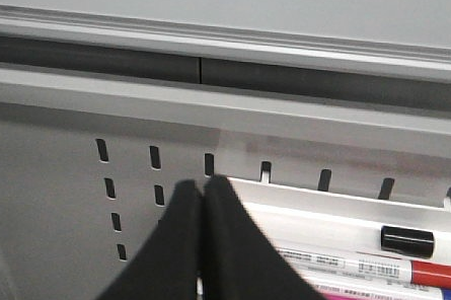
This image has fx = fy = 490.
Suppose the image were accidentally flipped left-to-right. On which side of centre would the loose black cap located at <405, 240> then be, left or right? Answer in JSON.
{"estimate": "left"}
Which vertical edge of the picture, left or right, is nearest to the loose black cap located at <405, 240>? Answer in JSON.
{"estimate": "right"}
